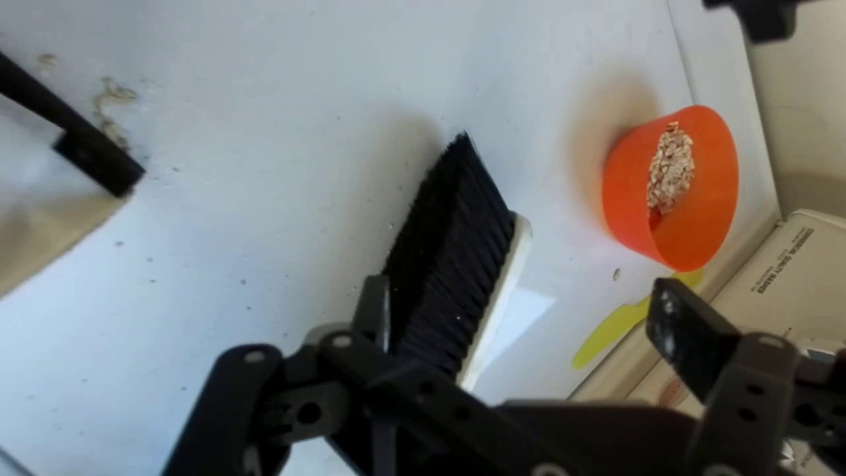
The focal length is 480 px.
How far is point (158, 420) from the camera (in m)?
0.24
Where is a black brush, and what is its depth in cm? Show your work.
Pixel: (451, 248)
Opposite edges: (399, 232), (501, 272)
Size in the image = sqrt((501 - 399)^2 + (272 - 232)^2) = 110 px
Real size: about 6.6 cm
Distance from the camera = focal length * real size / size in the image = 480 * 6.6 / 110 = 28.8 cm
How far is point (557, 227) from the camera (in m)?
0.35
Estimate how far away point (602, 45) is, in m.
0.35
